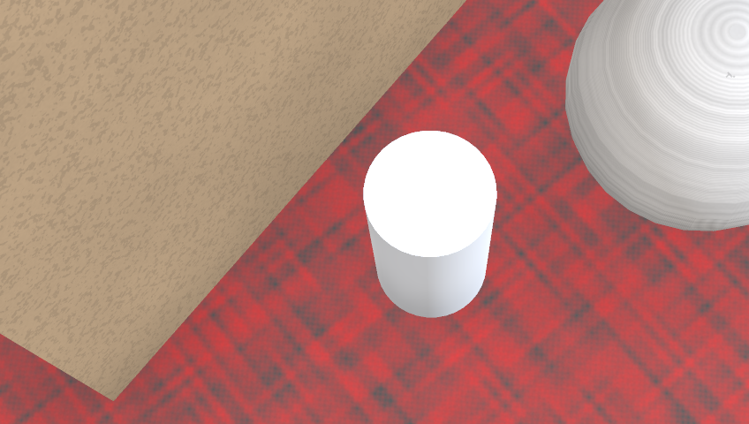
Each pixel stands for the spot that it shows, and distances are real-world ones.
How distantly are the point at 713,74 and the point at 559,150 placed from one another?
7.6 cm

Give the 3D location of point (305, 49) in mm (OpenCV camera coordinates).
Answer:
(-16, -38, 288)

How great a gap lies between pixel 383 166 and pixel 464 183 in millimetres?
19

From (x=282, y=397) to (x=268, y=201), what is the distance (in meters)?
0.05

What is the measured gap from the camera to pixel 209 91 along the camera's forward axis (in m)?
0.26

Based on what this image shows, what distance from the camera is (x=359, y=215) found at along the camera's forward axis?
1.150ft

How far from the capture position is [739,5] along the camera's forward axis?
28.6 cm

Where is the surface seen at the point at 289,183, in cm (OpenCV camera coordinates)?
(-2.4, -0.8, 34.2)

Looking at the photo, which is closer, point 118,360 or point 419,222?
point 419,222

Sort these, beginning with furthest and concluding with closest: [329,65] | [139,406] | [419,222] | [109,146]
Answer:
1. [139,406]
2. [329,65]
3. [419,222]
4. [109,146]

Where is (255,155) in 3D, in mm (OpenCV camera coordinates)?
(-30, -14, 306)

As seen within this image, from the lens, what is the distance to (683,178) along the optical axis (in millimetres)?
293

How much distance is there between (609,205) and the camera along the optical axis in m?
0.35

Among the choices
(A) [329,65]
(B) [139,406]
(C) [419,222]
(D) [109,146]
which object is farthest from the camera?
(B) [139,406]

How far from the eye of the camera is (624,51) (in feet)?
0.96

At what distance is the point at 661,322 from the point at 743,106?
0.255 feet

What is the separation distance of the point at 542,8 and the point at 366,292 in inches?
4.03

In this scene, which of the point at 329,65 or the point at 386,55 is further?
the point at 386,55

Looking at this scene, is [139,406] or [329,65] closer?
[329,65]

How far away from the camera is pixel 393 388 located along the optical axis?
1.100 feet

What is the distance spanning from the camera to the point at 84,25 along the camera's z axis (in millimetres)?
201

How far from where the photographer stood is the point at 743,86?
0.28 m

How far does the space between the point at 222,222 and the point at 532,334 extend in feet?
0.30
